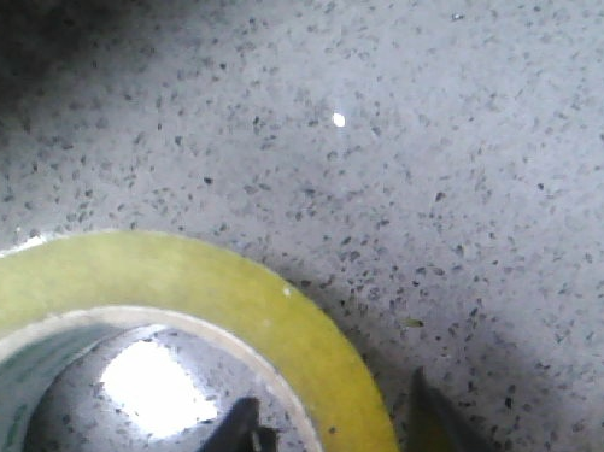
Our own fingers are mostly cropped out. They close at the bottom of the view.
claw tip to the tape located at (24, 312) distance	0.07 meters
